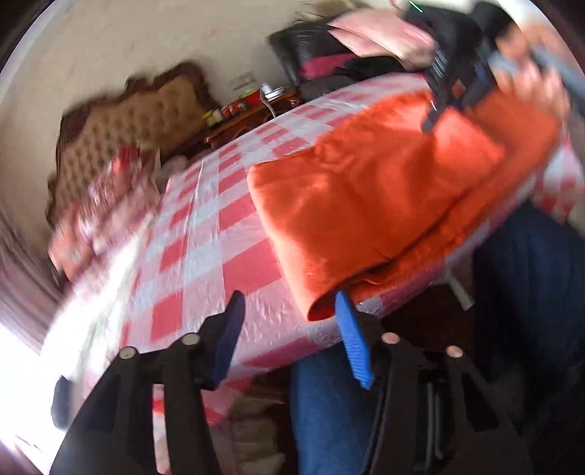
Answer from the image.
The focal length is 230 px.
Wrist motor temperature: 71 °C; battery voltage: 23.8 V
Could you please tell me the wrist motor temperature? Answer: 71 °C
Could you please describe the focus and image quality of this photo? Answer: Somewhat soft, with blurry edges
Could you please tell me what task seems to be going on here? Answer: Folding or arranging a piece of clothing
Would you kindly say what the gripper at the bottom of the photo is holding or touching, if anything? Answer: Its jaws are open near a corner of the orange fabric, and it doesn't appear to be gripping anything firmly.
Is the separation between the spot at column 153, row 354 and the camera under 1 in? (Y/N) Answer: N
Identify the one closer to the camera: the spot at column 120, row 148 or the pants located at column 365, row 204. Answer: the pants located at column 365, row 204
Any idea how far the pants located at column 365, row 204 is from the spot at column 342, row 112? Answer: 12.6 in
